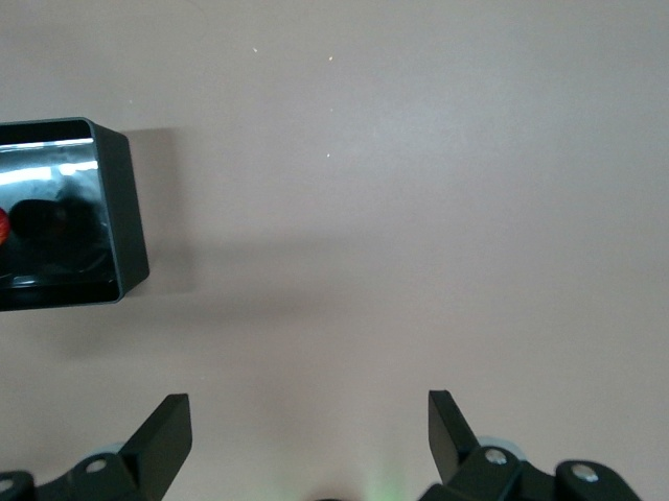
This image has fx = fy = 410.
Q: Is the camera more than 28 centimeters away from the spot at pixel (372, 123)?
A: yes
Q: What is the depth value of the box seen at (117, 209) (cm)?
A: 54.4
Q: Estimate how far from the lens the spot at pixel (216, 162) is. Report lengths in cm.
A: 59.8
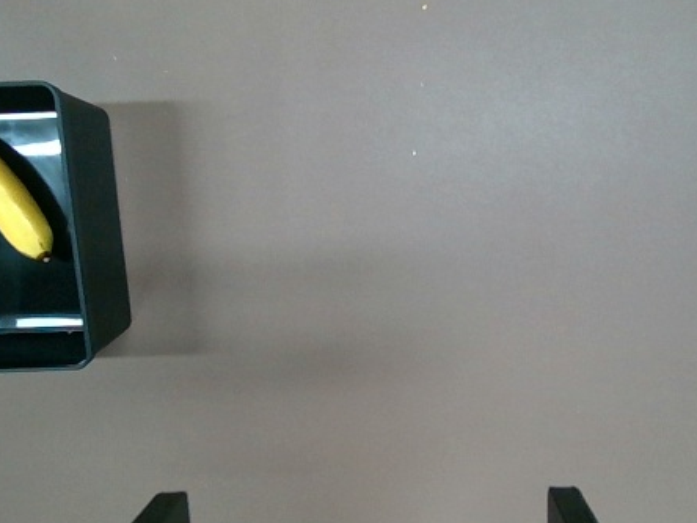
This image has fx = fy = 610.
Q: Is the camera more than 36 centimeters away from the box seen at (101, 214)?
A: yes
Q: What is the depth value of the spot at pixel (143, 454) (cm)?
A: 65.9
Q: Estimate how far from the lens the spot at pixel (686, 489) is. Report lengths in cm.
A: 59.7
